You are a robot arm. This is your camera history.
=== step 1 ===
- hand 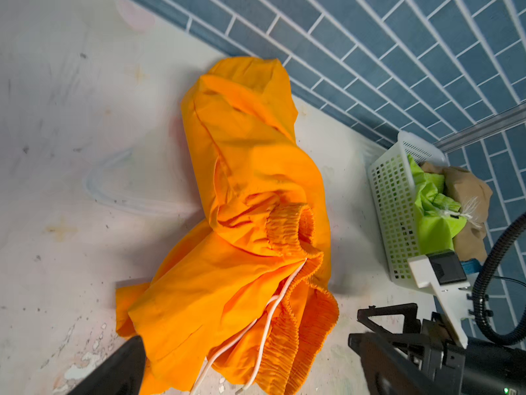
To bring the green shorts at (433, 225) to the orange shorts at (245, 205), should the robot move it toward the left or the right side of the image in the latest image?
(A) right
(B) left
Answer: B
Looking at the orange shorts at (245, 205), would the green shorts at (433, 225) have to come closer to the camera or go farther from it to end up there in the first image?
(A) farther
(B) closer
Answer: B
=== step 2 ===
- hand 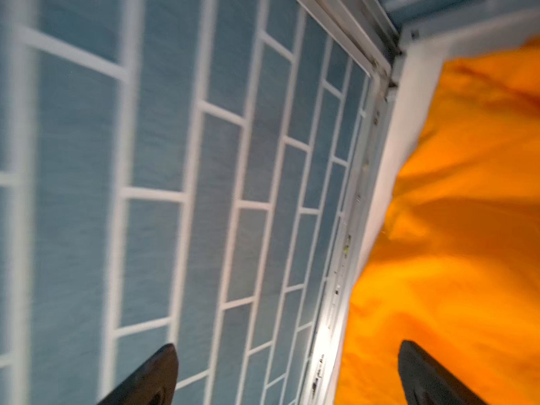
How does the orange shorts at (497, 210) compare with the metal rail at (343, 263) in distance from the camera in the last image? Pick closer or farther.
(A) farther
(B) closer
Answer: B
